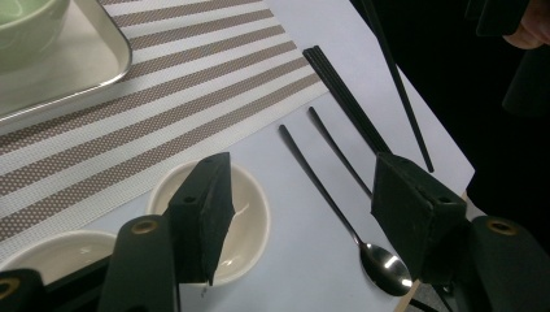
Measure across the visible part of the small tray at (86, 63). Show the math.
True size: about 9.2 cm
Edges: (16, 119), (112, 22)
Size in the image = sqrt((112 - 16)^2 + (119 - 22)^2) = 136 px
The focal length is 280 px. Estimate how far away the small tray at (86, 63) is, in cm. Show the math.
Distance = focal length * true size / size in the image = 280 * 9.2 / 136 = 18.9 cm
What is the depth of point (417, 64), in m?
0.55
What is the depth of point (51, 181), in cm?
16.9
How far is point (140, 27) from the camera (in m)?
0.23
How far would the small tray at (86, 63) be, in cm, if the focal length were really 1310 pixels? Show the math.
Distance = focal length * true size / size in the image = 1310 * 9.2 / 136 = 88.6 cm
